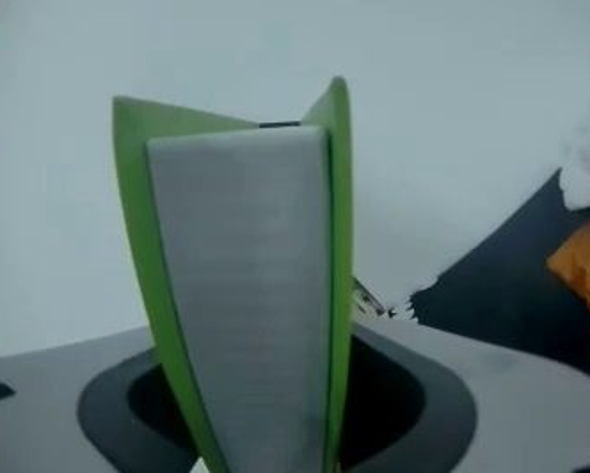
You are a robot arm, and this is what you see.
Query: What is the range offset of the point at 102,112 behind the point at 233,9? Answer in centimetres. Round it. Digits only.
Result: 10
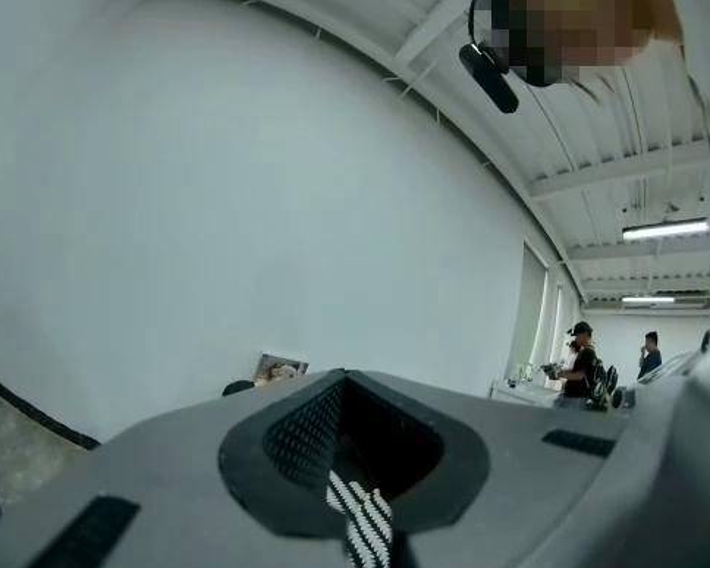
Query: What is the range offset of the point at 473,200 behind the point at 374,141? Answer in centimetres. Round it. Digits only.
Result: 49
